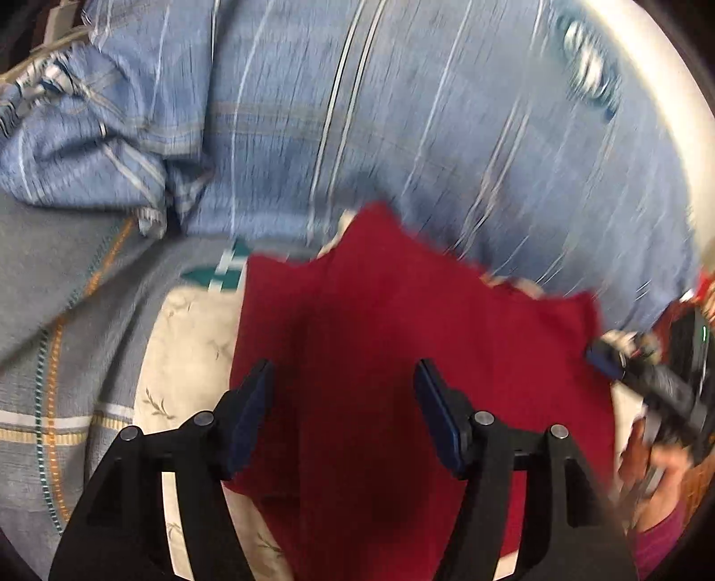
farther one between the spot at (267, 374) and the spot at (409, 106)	spot at (409, 106)
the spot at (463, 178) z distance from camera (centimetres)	19.6
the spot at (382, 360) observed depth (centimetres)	12.9
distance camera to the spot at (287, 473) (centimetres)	10.1
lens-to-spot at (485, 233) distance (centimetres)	22.9
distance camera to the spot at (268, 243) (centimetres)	22.3
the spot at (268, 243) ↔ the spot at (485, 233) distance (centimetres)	19.6
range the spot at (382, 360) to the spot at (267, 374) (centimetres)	5.5
